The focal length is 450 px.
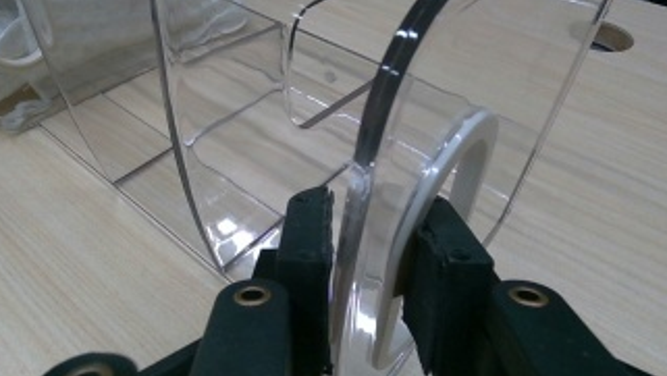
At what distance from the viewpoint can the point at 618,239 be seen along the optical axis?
21.1cm

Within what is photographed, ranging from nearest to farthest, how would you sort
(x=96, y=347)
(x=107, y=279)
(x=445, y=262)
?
(x=445, y=262), (x=96, y=347), (x=107, y=279)

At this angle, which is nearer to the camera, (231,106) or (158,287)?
(158,287)

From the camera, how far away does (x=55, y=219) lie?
8.34 inches

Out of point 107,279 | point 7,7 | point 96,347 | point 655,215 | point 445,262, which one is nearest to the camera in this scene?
point 445,262

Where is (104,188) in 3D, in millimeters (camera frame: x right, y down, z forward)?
(-116, 0, 226)

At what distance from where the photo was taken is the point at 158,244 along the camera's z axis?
203mm

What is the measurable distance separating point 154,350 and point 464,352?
13.3cm

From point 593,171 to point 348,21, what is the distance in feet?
0.67

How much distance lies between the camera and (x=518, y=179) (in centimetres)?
22.8

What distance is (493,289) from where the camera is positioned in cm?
7.3

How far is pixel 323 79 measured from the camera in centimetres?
29.4

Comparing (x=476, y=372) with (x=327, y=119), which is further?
(x=327, y=119)

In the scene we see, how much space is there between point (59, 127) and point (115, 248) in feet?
0.34

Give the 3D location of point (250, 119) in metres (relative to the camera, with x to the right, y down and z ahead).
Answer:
(-0.049, -0.040, 0.265)

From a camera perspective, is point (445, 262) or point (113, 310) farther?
point (113, 310)

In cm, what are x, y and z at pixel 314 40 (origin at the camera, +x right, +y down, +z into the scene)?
(-1.4, -10.7, 32.7)

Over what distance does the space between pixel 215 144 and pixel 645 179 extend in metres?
0.23

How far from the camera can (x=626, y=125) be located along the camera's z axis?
0.27 metres

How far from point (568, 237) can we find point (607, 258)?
0.059ft

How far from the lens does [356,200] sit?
0.07 metres

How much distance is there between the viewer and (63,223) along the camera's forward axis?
0.21 metres
